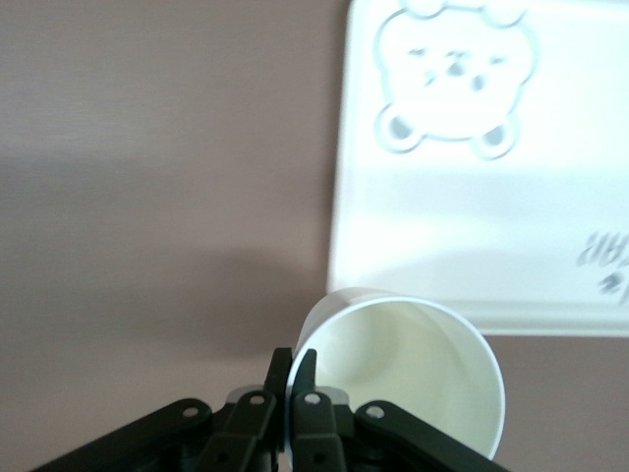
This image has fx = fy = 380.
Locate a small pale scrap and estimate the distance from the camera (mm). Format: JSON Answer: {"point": null, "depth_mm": null}
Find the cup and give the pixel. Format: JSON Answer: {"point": [413, 380]}
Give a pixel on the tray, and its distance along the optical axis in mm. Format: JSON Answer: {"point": [472, 236], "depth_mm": 254}
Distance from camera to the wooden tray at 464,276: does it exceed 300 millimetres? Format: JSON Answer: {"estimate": null}
